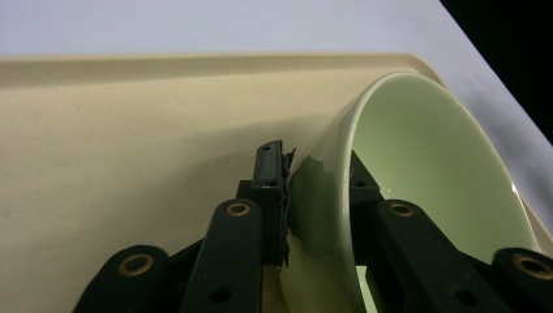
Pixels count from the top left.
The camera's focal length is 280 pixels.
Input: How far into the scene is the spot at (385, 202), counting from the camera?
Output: 3 in
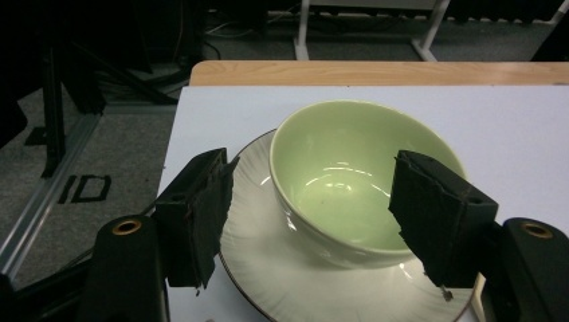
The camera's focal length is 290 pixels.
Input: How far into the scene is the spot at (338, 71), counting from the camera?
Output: 17 in
